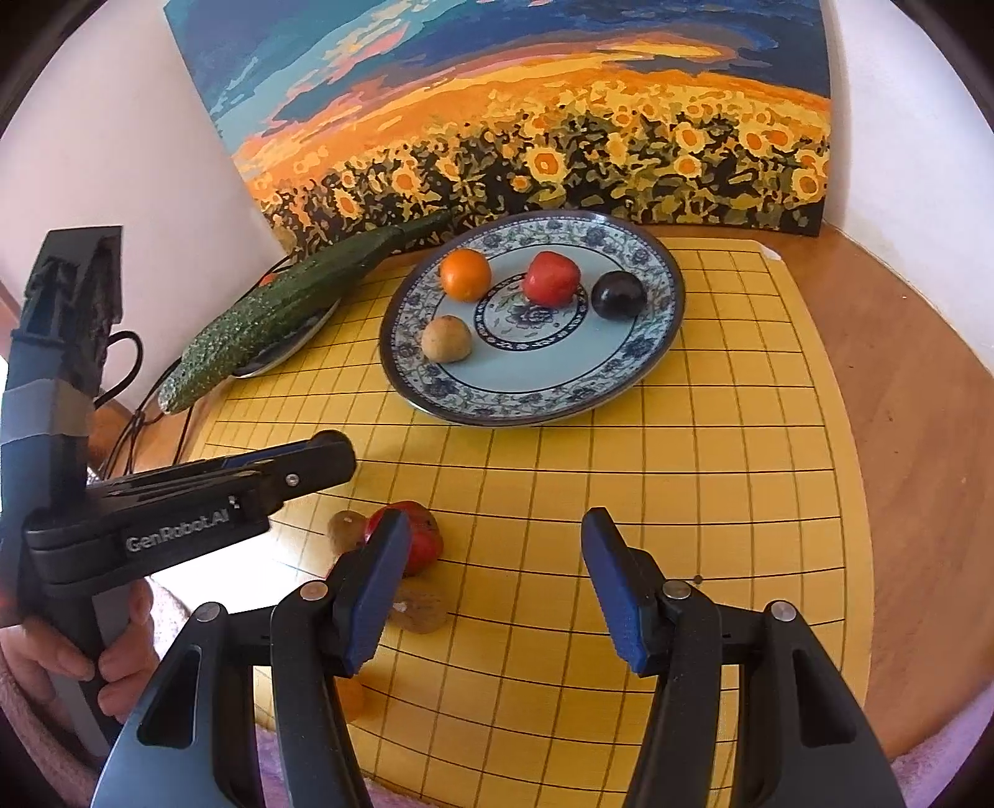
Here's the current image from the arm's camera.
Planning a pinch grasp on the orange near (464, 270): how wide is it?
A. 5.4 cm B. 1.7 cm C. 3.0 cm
C. 3.0 cm
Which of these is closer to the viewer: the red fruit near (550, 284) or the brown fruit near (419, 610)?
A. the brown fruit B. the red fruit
A. the brown fruit
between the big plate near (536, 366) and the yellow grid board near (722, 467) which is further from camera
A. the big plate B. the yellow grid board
A. the big plate
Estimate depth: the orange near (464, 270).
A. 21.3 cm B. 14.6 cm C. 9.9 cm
A. 21.3 cm
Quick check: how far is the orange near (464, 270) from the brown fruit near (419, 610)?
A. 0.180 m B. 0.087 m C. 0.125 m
A. 0.180 m
